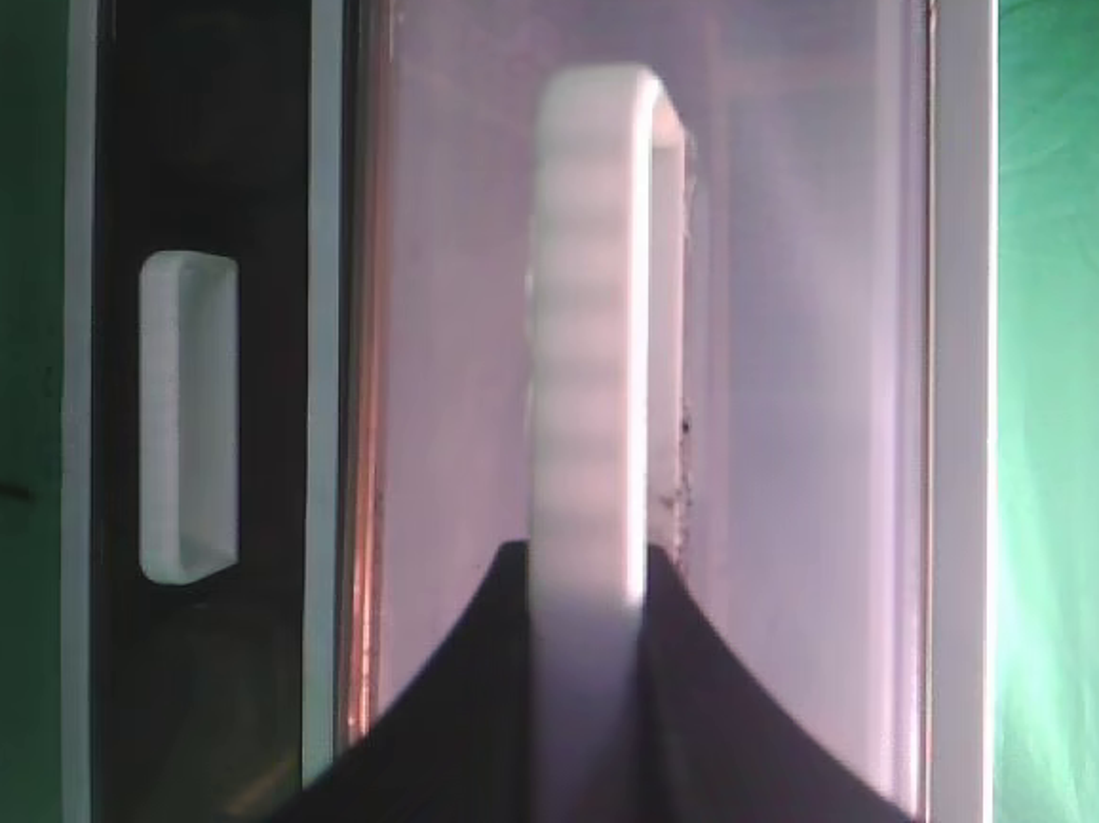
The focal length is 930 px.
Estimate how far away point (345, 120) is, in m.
0.31
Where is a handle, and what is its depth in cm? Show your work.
Pixel: (189, 289)
Opposite edges: (188, 251), (188, 582)
Size in the image = 582 − 251 = 331 px
Physical size ≈ 10.2 cm
Depth = focal length × physical size / size in the image = 930 × 10.2 / 331 = 28.7 cm
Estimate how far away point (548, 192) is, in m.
0.10
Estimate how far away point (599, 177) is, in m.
0.10
